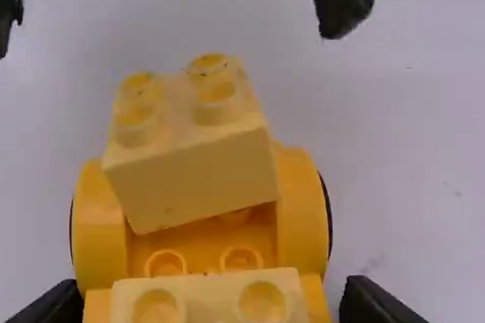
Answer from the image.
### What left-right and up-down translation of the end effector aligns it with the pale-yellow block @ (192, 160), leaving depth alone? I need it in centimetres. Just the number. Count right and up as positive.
[-0.4, +3.9]

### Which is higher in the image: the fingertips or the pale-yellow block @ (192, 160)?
the pale-yellow block @ (192, 160)

